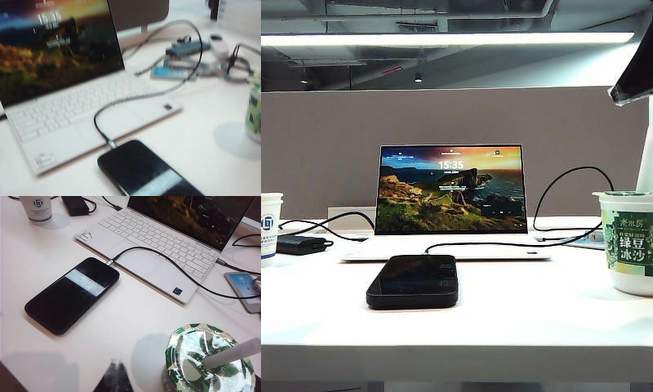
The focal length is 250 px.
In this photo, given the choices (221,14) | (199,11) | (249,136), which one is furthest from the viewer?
(199,11)

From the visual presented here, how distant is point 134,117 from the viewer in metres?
0.472

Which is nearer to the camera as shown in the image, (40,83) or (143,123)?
(143,123)

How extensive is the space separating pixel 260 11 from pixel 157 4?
0.319 metres

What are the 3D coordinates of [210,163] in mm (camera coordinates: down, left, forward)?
(99, -120, 379)

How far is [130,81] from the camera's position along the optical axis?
590 mm

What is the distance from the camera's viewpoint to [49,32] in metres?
0.542

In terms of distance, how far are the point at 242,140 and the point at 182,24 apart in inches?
25.49

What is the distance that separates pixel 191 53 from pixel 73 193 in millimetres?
523

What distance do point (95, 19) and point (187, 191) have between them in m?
0.434

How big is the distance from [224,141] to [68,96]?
321mm

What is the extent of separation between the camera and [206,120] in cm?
46.9

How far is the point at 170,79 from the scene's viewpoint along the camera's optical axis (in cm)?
60.8

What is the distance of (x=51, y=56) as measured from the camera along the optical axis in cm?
54.8

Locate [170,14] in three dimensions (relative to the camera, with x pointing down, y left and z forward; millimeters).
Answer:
(-352, -169, 1095)

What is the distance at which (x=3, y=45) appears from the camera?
49.8cm

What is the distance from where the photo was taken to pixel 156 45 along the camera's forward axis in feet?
2.610

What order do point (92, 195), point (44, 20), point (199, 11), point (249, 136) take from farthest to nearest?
point (199, 11) > point (44, 20) > point (249, 136) > point (92, 195)

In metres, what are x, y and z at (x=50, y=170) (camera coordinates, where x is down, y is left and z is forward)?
(0.110, 0.121, 0.373)

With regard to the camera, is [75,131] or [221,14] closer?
[75,131]

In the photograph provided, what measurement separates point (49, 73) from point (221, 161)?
0.386 metres

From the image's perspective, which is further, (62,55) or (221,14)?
(221,14)

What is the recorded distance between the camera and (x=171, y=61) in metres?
0.687
